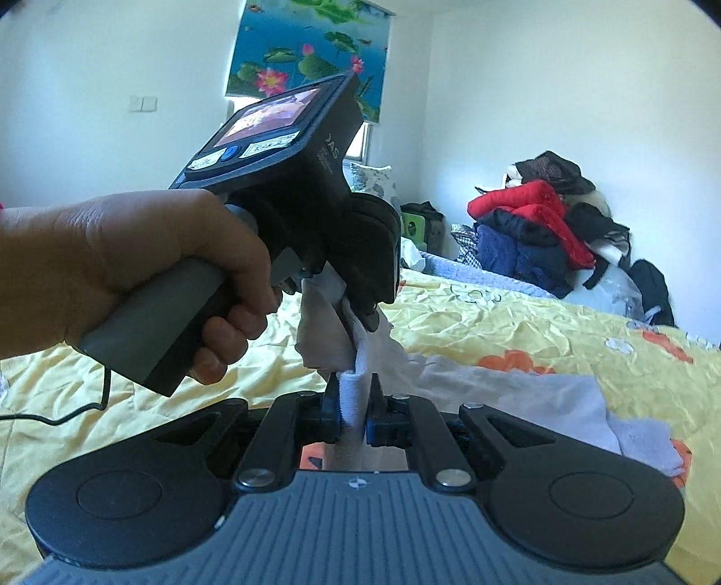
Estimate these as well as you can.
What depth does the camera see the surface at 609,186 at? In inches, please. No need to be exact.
60 in
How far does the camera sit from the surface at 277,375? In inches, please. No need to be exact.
12 in
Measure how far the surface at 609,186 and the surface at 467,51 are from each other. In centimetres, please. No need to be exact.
167 cm
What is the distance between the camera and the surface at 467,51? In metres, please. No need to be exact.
2.16 m
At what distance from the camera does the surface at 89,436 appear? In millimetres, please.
175 mm
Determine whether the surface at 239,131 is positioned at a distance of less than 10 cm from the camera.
Nope
